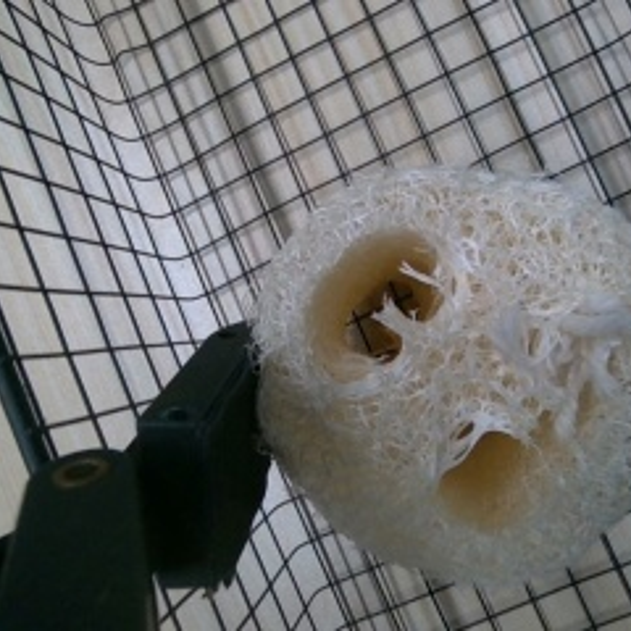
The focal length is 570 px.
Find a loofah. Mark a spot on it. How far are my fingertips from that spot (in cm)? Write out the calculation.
Where the fingertips would meet: at (430, 348), depth ≈ 11.2 cm
Loofah: at (466, 366), depth ≈ 7.7 cm
Forward = object depth − fingertip depth = 7.7 − 11.2 = -3.5 cm
Right of the fingertips ≈ 0.2 cm
Down from the fingertips ≈ 0.0 cm
Total distance = √(forward² + right² + down²) = √((-3.5)² + 0.2² + 0.0²) = 3.5 cm
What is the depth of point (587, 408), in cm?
7.8
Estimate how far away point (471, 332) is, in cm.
7.7
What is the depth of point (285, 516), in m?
0.169
